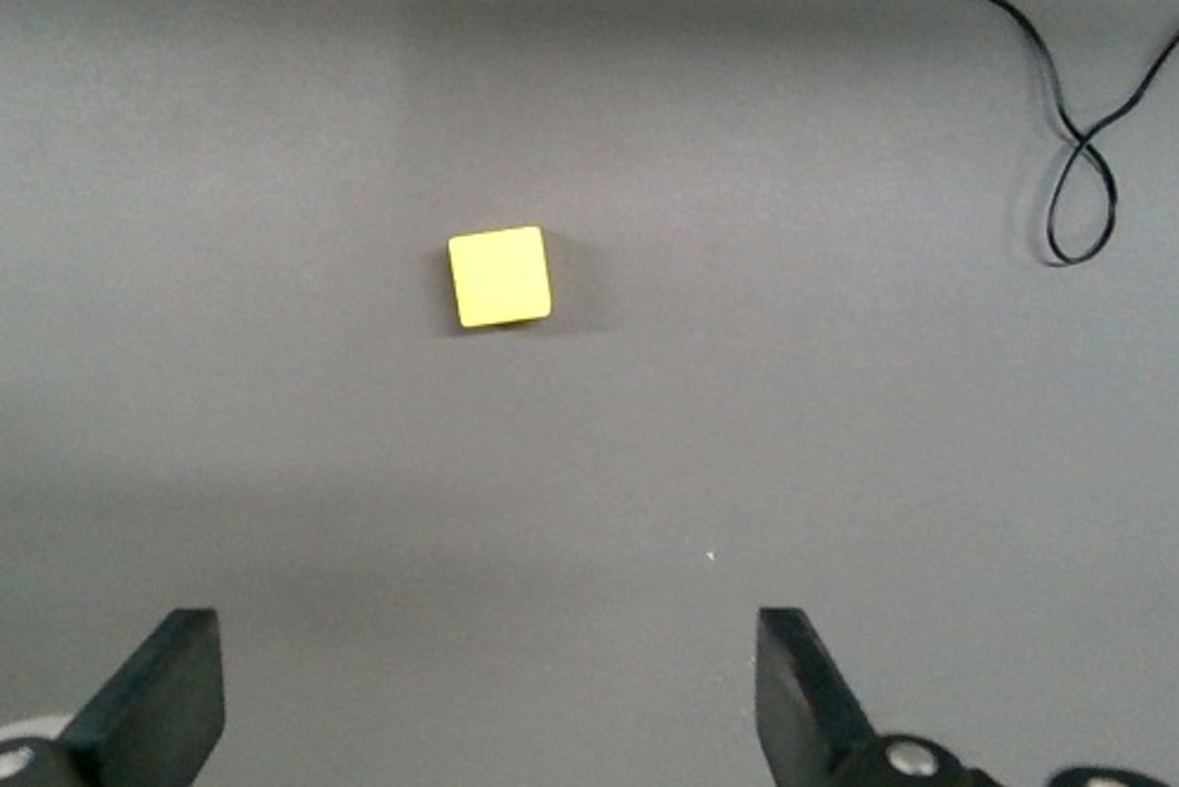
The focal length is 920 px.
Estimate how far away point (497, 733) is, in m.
0.57
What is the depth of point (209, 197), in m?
0.55
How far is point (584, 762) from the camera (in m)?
0.57
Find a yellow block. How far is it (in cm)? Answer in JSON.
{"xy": [502, 277], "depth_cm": 50.8}
